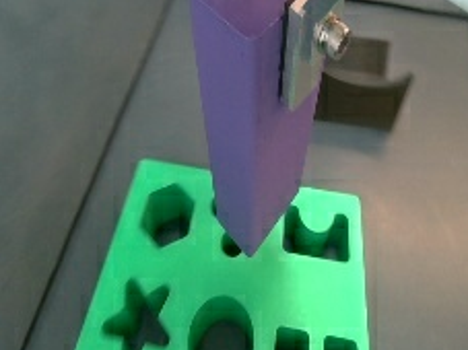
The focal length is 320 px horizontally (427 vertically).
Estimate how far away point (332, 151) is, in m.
0.416
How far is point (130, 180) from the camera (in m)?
0.384
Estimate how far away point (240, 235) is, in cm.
21.5
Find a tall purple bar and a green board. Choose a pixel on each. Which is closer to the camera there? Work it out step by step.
Tall purple bar: pixel (256, 147), depth ≈ 15.0 cm
Green board: pixel (172, 278), depth ≈ 27.8 cm
Comparison: 15.0 < 27.8
Answer: tall purple bar
